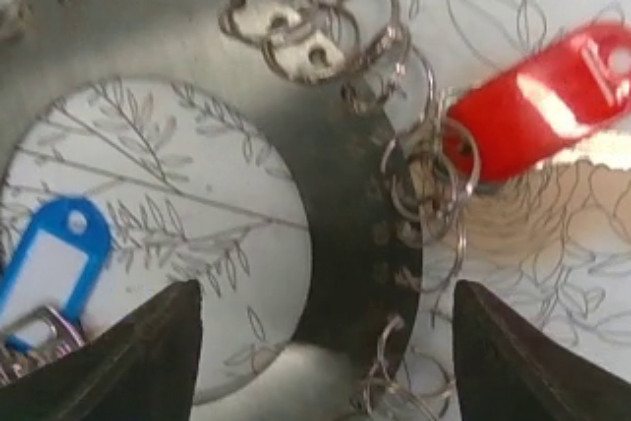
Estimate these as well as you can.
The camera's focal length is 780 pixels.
Which half of the frame is the better place to drop a tool that must not touch the red tag at [580, 83], left or right? left
Working right-to-left across the frame, which of the red tag at [580, 83] and the blue tag at [57, 264] gets handled last, the red tag at [580, 83] or the blue tag at [57, 264]? the blue tag
